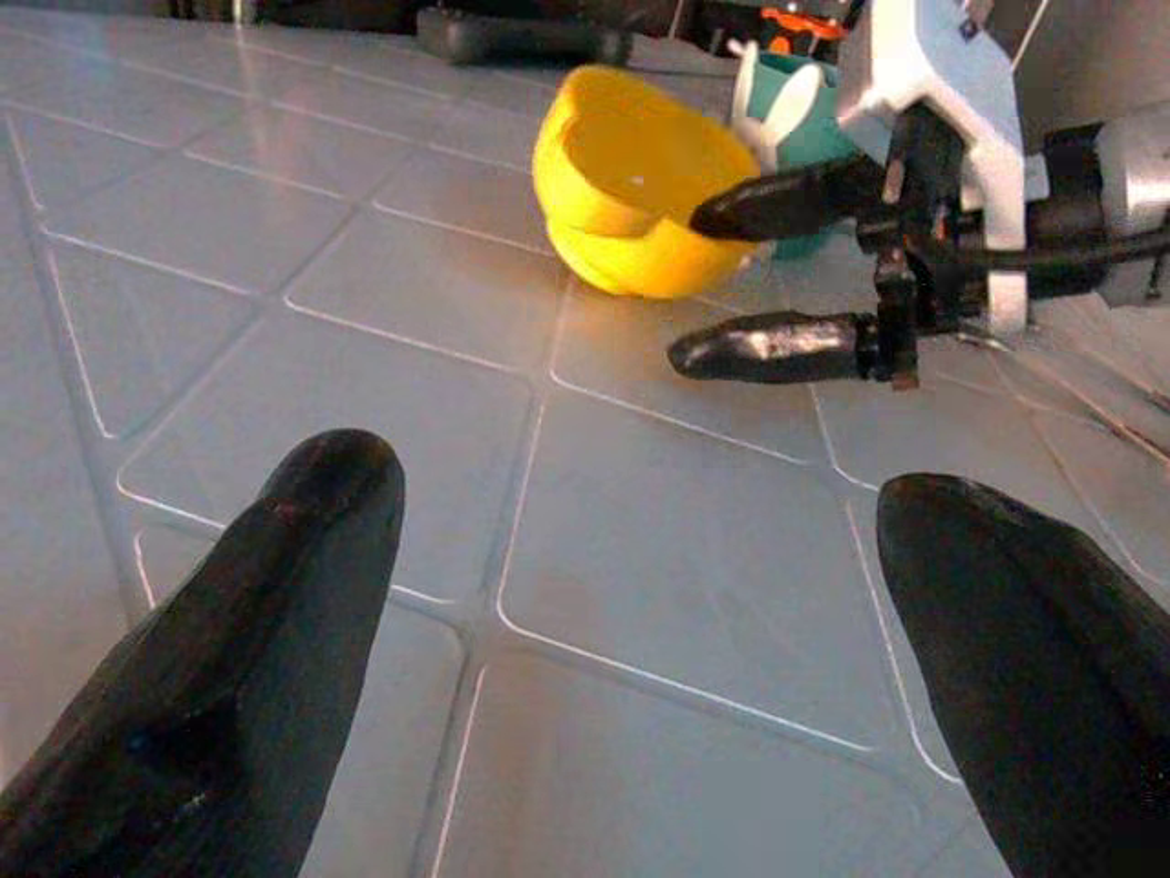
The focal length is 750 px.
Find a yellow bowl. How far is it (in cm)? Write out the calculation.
Position in the image: (633, 183)
Endpoints: (538, 137), (750, 257)
Apparent size = √((750 − 538)² + (257 − 137)²) = 244 px
True size ≈ 9.6 cm
Depth = focal length × true size / apparent size = 750 × 9.6 / 244 = 29.5 cm
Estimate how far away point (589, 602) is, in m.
0.188
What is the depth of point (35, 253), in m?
0.267
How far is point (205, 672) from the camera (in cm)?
5.8
